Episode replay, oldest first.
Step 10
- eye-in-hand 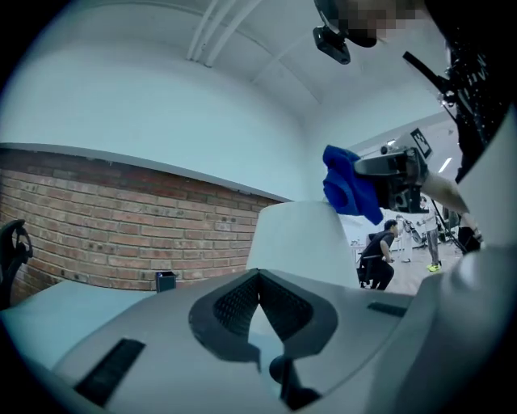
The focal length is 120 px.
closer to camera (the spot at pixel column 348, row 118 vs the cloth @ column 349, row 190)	The cloth @ column 349, row 190
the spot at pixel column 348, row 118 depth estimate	125 cm
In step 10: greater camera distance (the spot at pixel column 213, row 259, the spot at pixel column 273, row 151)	The spot at pixel column 273, row 151
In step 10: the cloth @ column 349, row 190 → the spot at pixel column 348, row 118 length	202 cm
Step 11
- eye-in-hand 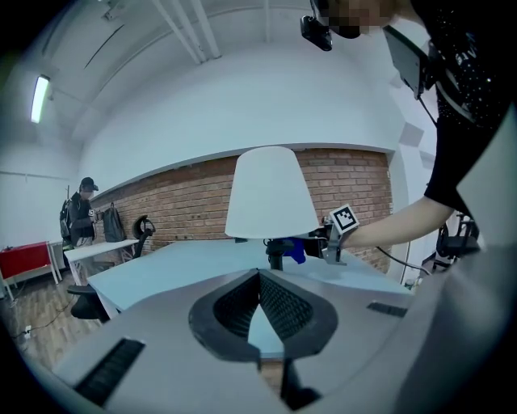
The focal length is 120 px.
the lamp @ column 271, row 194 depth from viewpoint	21 cm
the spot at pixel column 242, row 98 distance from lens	81 cm
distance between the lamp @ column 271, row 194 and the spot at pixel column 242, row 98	109 cm
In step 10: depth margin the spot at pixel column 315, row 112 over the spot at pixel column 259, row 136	57 cm
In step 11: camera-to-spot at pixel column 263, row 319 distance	22 cm
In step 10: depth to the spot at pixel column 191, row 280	61 cm
